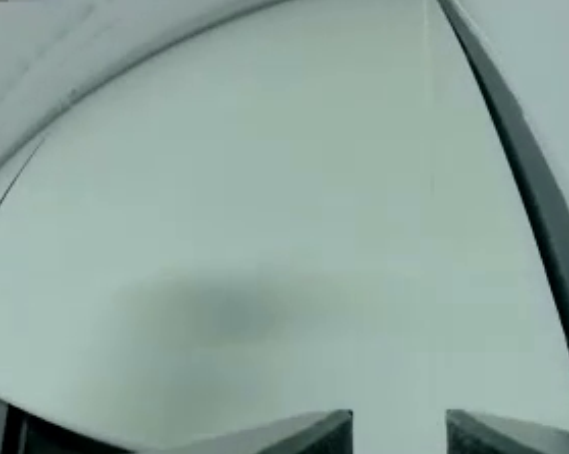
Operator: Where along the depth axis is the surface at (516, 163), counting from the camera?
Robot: 0.290 m
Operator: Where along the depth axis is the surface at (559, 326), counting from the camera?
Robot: 0.183 m
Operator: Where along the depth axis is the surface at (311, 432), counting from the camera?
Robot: 0.081 m
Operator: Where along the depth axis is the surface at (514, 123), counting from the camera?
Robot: 0.324 m
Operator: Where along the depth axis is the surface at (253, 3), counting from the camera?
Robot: 1.112 m
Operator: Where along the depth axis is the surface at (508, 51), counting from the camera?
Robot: 0.342 m
